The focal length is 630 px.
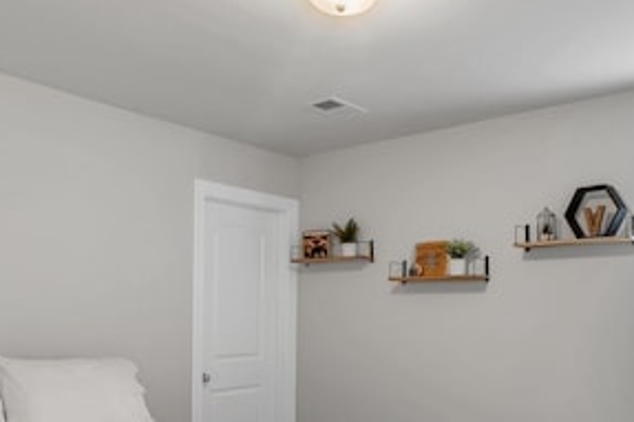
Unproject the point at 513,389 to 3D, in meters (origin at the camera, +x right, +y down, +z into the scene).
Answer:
(1.16, 1.05, 3.49)

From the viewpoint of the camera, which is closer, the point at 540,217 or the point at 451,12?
the point at 451,12

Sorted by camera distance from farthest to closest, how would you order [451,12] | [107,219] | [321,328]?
1. [321,328]
2. [107,219]
3. [451,12]

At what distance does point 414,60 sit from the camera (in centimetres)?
304

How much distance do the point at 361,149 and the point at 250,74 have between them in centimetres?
140

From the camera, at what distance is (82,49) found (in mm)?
3099

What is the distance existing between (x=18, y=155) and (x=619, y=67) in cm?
299

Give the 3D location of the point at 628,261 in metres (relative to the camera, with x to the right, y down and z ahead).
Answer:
(1.65, 0.27, 3.17)

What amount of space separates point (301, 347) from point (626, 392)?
2.33 meters

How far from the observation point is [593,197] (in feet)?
11.0

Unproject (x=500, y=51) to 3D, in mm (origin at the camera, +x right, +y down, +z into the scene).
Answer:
(836, -696, 2899)

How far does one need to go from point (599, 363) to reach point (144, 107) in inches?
115

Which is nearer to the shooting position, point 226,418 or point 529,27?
point 529,27

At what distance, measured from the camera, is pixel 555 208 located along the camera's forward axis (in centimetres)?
349

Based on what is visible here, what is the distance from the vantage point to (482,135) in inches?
152

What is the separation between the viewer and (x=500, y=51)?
9.51 feet

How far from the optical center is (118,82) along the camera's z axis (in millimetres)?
3497

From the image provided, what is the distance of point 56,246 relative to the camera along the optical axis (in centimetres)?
350

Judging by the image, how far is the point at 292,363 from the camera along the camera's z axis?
461 centimetres

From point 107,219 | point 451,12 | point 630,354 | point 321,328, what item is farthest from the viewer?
point 321,328

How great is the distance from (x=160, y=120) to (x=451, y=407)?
8.25ft

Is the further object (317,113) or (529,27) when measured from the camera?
(317,113)

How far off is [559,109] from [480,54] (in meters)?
0.89
